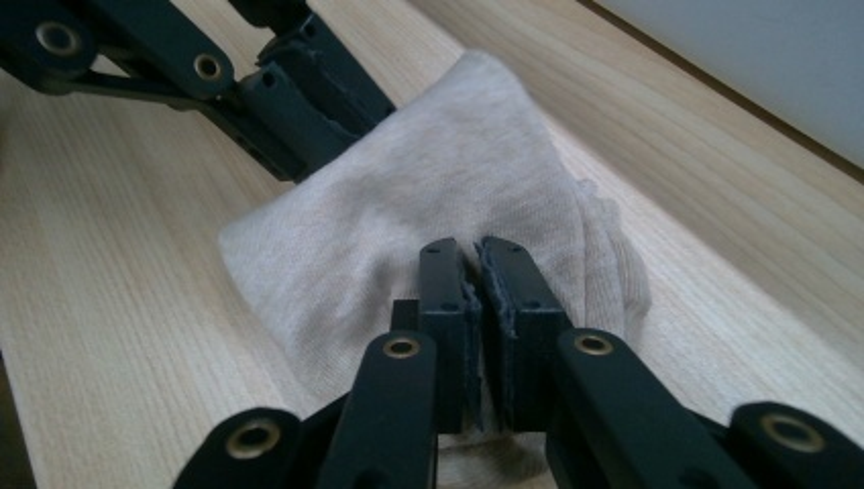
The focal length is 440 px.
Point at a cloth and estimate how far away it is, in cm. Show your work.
Position in the image: (455, 174)
Edges: (262, 320), (575, 181)
Apparent span = sqrt((575 - 262)^2 + (320 - 181)^2) = 342 px
Real span ≈ 7.0 cm
Distance = focal length * real span / apparent span = 440 * 7.0 / 342 = 9.0 cm
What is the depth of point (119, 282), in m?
0.135
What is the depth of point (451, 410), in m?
0.066
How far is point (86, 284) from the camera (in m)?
0.136
